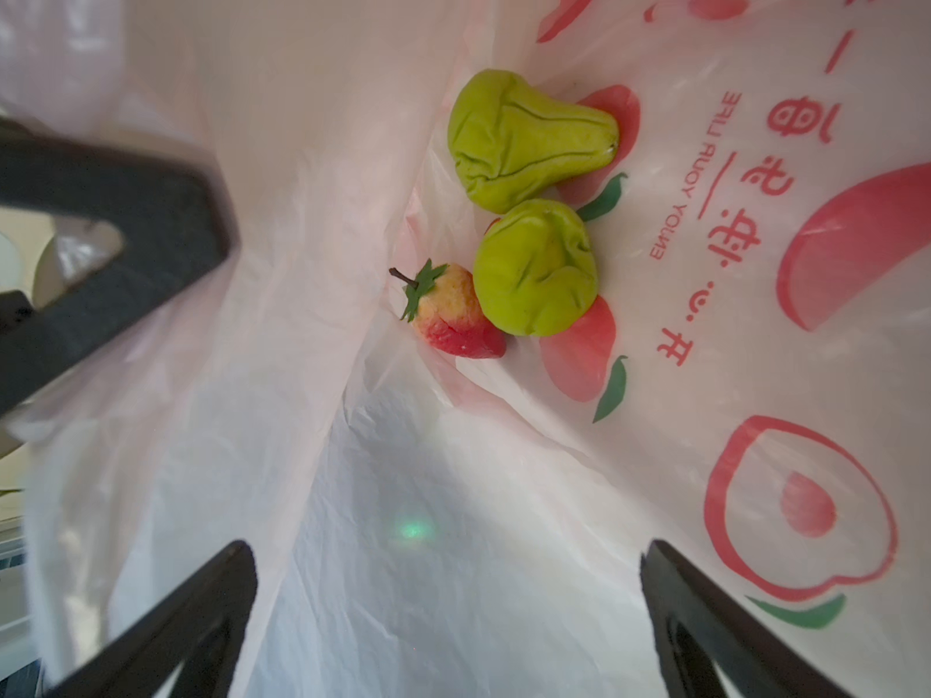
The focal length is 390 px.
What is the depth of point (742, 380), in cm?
16.0
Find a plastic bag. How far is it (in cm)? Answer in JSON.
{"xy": [770, 430], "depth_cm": 15.4}
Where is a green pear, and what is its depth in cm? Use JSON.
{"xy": [526, 141], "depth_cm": 19.0}
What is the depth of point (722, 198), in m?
0.159
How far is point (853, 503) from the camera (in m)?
0.137
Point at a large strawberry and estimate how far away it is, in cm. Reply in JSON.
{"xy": [444, 316], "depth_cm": 22.8}
